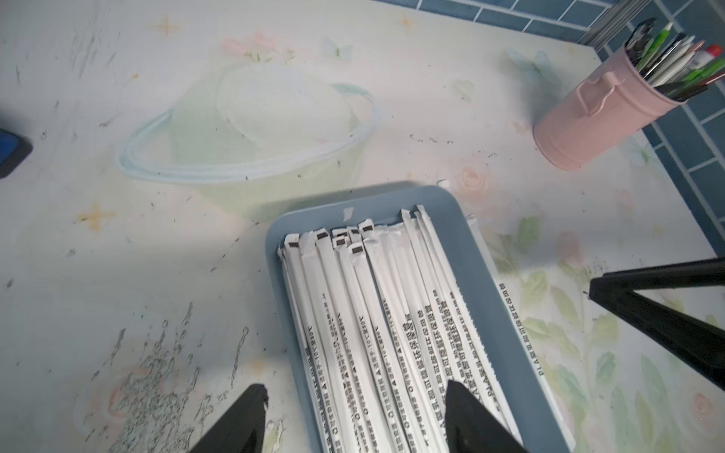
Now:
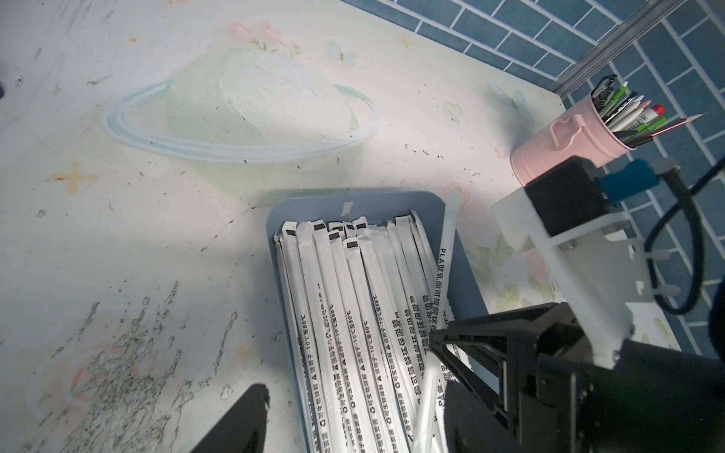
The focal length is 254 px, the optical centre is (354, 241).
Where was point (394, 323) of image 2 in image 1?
[405, 326]
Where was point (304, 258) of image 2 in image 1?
[308, 270]
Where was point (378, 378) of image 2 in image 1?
[393, 383]
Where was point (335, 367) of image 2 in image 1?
[345, 375]
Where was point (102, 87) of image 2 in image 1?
[112, 127]
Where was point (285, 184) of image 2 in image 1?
[287, 196]
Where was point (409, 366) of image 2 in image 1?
[422, 370]
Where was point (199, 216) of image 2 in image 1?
[207, 238]
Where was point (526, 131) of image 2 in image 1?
[551, 97]
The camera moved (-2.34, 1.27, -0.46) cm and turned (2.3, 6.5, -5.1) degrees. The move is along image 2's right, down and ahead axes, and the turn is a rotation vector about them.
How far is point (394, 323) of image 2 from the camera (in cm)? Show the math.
Same point in image 1: (405, 326)
Lens distortion: small
Without the rotation = (405, 326) rotated by (-2.3, -6.5, 5.1) degrees = (368, 339)
Disparity in x = 368 - 394 = -26 px
Pixels from centre = 368 - 354 = 14 px
Depth = (focal length * move right - pixels from centre * move ahead) / disparity = (254 * (-2.34) - 14 * (-0.46)) / (-26) = (-594.36 - (-6.44)) / (-26) = -587.92 / (-26) = 22.6 cm
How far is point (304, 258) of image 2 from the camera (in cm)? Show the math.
Same point in image 1: (308, 270)
Lens distortion: small
Without the rotation = (308, 270) rotated by (-2.3, -6.5, 5.1) degrees = (274, 276)
Disparity in x = 274 - 304 = -30 px
Pixels from centre = 274 - 354 = -80 px
Depth = (focal length * move right - pixels from centre * move ahead) / disparity = (254 * (-2.34) - (-80) * (-0.46)) / (-30) = (-594.36 - 36.8) / (-30) = -631.16 / (-30) = 21.0 cm
